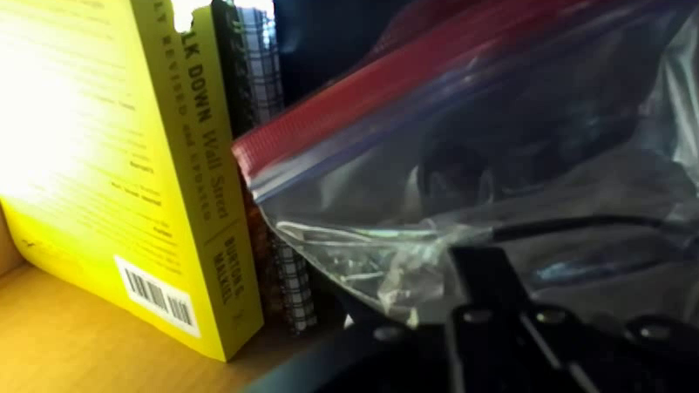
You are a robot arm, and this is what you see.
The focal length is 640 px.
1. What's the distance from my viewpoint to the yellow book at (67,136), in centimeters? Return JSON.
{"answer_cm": 27.3}
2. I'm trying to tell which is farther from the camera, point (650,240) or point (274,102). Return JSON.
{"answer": "point (274,102)"}
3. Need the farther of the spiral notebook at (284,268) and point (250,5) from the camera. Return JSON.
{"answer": "spiral notebook at (284,268)"}
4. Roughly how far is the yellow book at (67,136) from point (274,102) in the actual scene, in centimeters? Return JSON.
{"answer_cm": 9.5}
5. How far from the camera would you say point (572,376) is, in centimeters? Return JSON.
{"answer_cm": 10.8}
